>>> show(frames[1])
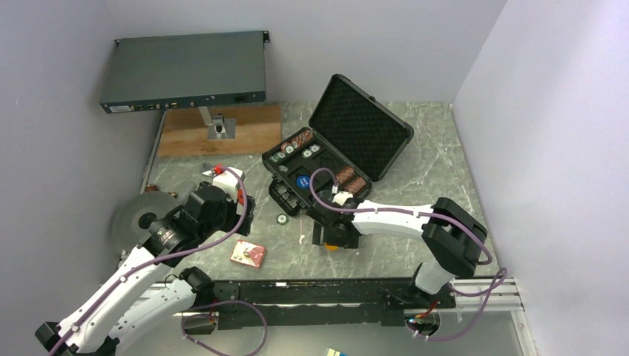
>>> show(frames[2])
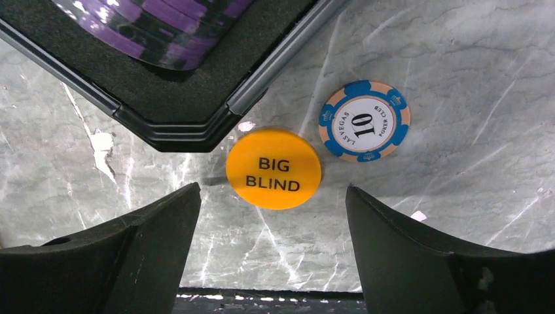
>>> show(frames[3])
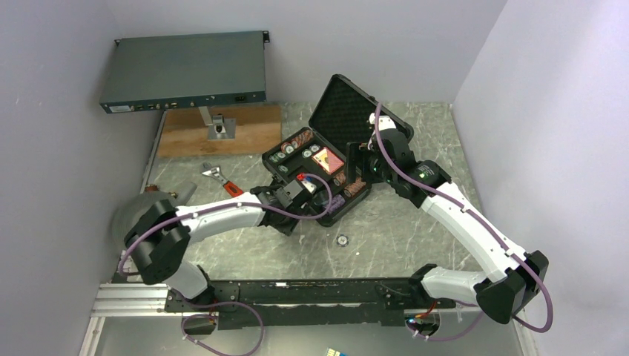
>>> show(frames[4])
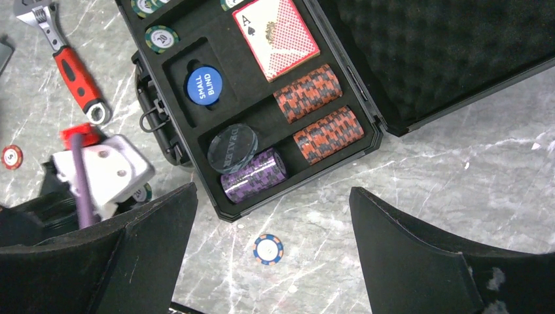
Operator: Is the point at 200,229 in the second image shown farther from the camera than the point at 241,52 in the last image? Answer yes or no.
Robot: No.
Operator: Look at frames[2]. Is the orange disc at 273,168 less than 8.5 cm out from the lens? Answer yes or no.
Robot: No.
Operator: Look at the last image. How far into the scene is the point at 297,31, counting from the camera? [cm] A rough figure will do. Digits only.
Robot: 31
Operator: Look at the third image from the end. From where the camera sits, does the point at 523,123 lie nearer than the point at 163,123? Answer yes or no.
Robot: No.
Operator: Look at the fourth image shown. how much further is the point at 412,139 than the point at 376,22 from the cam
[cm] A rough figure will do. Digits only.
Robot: 6
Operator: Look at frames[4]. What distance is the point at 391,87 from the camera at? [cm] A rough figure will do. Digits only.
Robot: 29
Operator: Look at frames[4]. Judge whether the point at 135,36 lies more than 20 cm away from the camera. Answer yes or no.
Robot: Yes.
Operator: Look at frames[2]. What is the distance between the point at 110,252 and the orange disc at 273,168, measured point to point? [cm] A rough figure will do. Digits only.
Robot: 8
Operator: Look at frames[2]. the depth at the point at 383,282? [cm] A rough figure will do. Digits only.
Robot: 9
